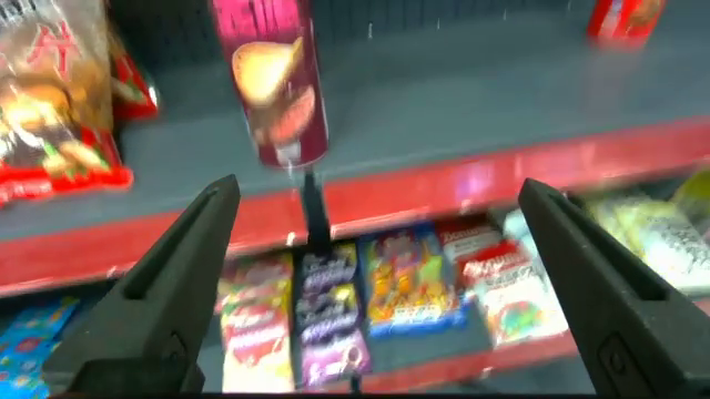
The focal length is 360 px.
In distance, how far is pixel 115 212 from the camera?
29.0cm

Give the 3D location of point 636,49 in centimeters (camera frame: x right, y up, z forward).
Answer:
(31.5, 17.6, 40.6)

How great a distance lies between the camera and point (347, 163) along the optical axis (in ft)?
0.991

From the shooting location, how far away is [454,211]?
30.4cm

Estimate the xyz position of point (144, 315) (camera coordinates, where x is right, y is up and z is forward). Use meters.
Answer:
(-0.041, -0.021, 0.071)

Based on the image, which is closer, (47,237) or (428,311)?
(47,237)

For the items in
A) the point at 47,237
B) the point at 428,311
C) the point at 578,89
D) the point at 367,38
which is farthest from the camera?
the point at 428,311

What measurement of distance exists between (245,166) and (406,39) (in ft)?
1.014

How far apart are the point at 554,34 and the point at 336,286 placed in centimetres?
51.7

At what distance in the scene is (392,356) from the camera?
60.0 centimetres

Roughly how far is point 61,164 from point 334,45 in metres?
0.342

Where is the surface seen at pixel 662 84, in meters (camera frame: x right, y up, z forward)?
(0.292, 0.115, 0.344)

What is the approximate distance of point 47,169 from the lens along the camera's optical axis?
308 mm

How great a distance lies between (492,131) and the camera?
0.315 meters

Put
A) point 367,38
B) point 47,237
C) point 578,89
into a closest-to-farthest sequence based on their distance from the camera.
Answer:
point 47,237, point 578,89, point 367,38

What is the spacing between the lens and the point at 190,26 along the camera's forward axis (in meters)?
0.474

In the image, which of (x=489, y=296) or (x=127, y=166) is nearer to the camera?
(x=127, y=166)

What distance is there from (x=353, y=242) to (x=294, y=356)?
241mm

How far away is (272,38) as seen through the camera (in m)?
0.234

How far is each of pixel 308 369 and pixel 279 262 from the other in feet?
0.742

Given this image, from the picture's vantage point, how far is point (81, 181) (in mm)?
314

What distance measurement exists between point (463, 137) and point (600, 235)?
22.4 centimetres

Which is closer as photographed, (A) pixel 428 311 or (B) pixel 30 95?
(B) pixel 30 95
